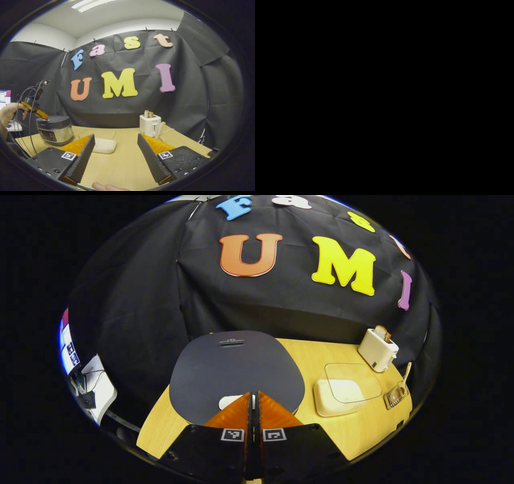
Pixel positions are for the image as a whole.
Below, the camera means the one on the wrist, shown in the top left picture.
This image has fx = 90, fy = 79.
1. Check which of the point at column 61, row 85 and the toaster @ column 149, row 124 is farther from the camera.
The point at column 61, row 85.
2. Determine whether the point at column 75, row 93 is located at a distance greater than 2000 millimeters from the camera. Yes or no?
No.
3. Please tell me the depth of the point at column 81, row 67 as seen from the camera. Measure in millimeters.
Approximately 963 millimeters.
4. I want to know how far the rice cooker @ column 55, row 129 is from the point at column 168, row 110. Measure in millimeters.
Approximately 904 millimeters.
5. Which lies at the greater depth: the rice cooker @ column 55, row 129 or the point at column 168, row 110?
The point at column 168, row 110.
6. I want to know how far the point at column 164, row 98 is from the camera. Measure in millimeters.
Approximately 755 millimeters.
